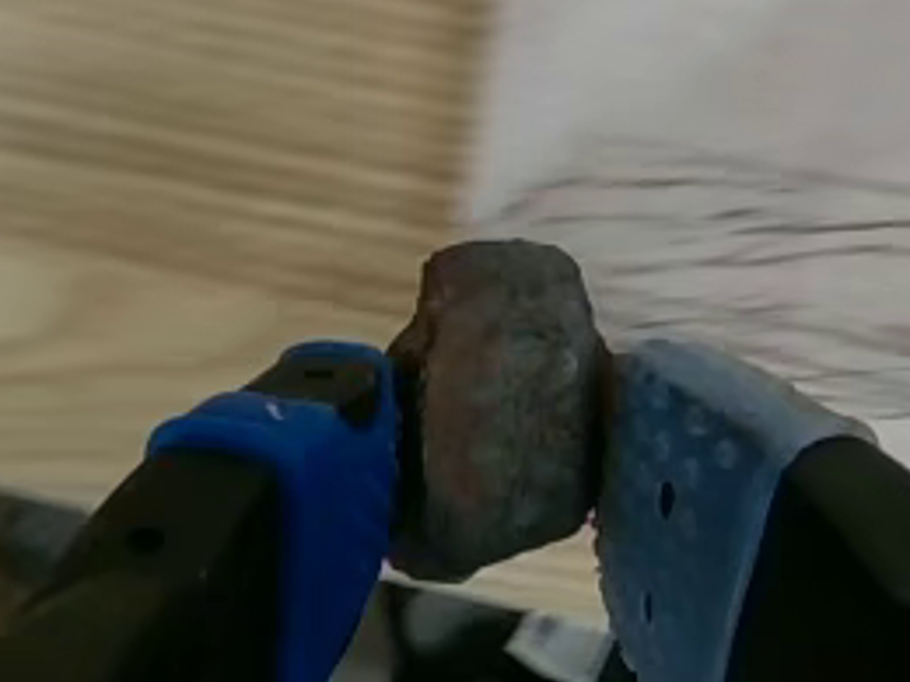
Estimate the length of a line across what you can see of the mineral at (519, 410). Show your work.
Actual size ≈ 2.1 cm
Endpoints: (407, 410), (603, 410)
Apparent size = 603 − 407 = 196 px
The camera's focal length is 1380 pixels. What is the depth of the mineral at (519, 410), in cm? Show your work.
Depth = focal length × actual size / apparent size = 1380 × 2.1 / 196 = 14.8 cm
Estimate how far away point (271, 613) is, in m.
0.119
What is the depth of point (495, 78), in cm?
11.9
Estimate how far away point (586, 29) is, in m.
0.115
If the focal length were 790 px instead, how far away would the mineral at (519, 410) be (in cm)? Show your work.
Depth = focal length × actual size / apparent size = 790 × 2.1 / 196 = 8.5 cm
